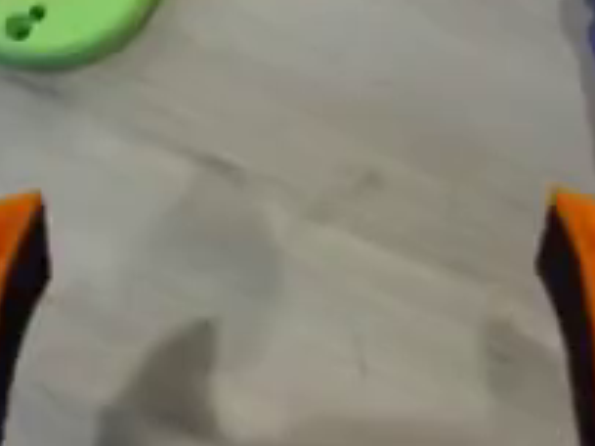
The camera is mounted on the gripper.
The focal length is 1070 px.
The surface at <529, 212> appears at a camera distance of 44.0 centimeters.
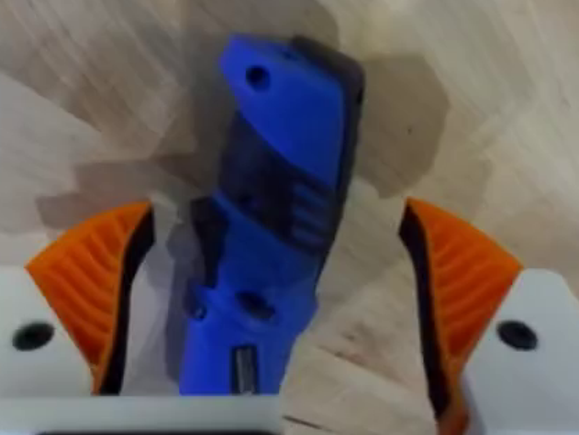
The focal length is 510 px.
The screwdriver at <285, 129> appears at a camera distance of 14.9 centimeters.
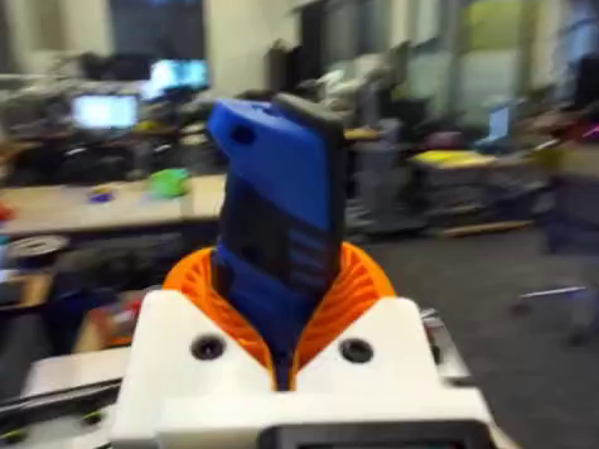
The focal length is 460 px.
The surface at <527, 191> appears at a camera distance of 413.3 centimeters.
